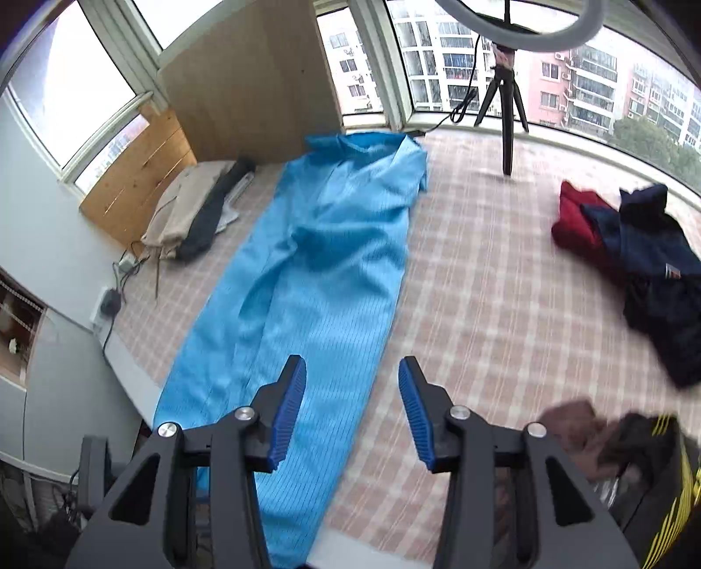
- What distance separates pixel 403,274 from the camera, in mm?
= 327
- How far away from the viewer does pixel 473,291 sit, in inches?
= 11.4
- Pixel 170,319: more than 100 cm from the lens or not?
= no
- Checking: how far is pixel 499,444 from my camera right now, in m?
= 0.062
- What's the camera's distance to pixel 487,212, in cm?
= 33.7
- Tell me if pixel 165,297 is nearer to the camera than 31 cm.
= no
